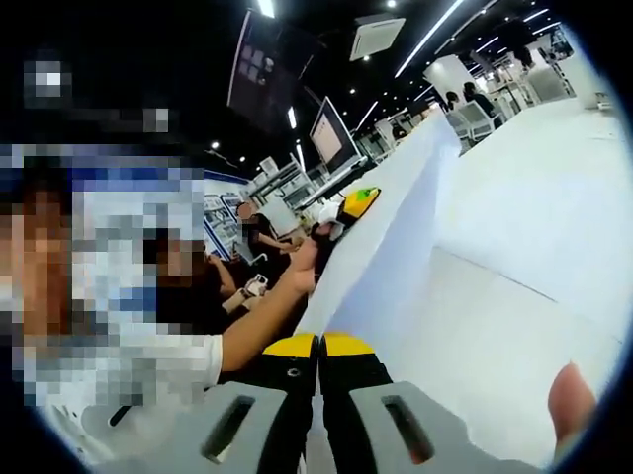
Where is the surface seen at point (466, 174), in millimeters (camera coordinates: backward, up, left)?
(-357, 144, -330)

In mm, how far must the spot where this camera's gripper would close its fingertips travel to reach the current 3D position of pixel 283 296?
218

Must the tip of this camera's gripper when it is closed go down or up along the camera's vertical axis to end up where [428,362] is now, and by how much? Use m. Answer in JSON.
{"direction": "down", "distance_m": 0.032}

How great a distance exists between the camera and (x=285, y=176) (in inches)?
172.63

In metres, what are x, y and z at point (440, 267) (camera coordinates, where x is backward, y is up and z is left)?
(-0.195, -0.030, -0.133)

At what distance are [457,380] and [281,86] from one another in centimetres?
89.9

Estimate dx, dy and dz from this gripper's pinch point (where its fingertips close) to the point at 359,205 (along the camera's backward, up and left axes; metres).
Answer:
(-0.109, 0.094, -0.038)

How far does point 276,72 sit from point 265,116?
0.856ft

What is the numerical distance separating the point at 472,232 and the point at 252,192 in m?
4.627

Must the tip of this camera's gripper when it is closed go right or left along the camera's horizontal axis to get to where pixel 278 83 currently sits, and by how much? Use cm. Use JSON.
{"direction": "left", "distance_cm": 16.0}

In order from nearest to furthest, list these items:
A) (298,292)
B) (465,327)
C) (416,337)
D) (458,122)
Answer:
(465,327), (416,337), (298,292), (458,122)

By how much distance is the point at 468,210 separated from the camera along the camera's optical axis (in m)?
0.243

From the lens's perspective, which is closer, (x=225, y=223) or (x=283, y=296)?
(x=283, y=296)

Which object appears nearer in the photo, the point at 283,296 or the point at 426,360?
the point at 426,360

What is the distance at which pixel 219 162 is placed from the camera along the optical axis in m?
3.817

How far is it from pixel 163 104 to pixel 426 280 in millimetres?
2888

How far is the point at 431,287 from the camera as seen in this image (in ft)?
0.591

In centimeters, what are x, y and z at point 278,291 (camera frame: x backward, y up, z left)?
(-33.8, -8.8, 6.5)

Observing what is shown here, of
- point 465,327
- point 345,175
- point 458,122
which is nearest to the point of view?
point 465,327

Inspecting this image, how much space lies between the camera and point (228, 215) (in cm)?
317.5

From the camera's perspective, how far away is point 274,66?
55.5cm

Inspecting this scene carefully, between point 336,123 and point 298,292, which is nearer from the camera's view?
point 298,292

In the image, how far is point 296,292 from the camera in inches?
12.81

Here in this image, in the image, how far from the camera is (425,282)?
0.633 feet

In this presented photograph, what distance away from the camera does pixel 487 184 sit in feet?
0.843

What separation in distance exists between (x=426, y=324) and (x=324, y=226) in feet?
0.598

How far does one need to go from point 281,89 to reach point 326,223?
686mm
